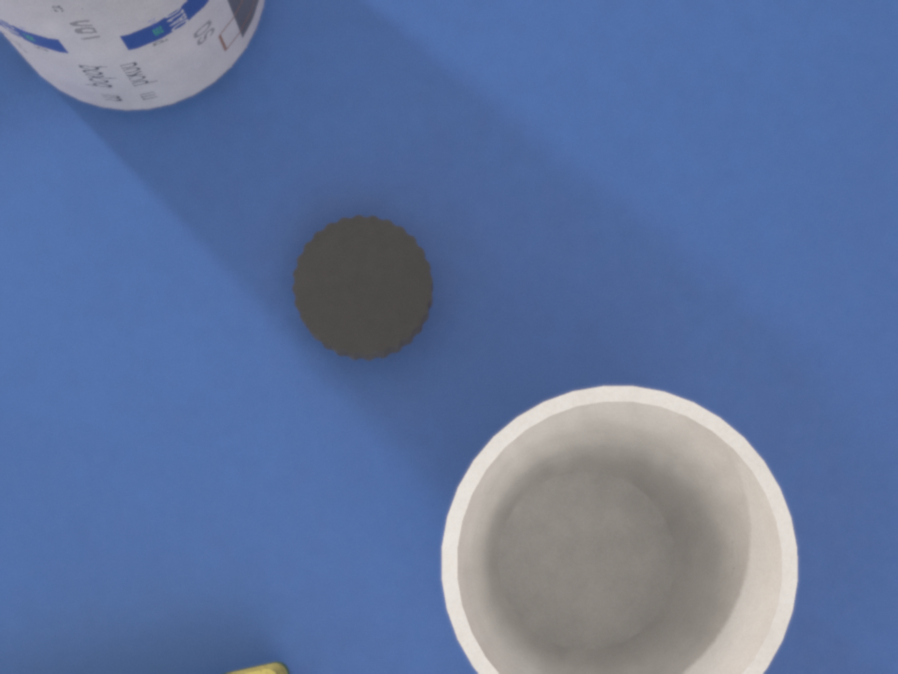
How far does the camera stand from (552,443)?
15.97 inches

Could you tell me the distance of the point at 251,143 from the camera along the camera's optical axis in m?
0.470

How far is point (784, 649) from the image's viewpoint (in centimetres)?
45.7

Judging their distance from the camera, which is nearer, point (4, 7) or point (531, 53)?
point (4, 7)

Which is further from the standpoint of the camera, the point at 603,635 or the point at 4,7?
the point at 603,635

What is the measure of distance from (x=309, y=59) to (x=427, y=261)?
63 millimetres

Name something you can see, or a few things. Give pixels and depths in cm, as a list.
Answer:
- cup [619, 543]: 45.6 cm

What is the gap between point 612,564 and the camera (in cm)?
45.5

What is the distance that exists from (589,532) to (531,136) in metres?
0.099

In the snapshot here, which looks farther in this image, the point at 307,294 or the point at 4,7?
the point at 307,294

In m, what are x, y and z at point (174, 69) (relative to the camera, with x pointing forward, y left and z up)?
(0.440, 0.064, 0.062)

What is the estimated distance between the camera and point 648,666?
1.371 ft

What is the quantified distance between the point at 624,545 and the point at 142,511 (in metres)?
0.117

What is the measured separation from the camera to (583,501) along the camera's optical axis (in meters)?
0.457

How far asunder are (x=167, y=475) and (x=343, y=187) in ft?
0.271

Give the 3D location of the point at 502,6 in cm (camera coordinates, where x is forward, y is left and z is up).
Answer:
(47.4, -1.3, 8.3)

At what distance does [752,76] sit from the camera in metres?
0.472

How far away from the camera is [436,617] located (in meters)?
0.458
